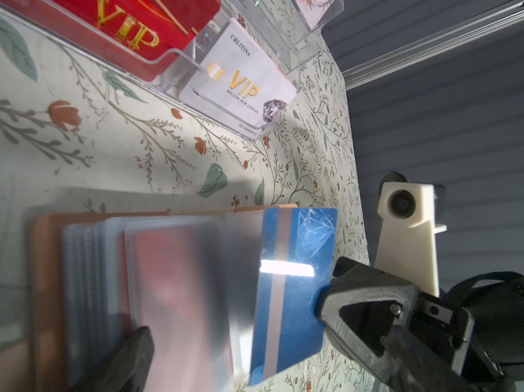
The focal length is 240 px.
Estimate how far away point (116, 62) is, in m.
0.121
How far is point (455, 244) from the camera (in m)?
0.587
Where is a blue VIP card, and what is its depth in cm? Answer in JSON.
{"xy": [300, 230], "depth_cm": 12.5}
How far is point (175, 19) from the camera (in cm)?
11.6
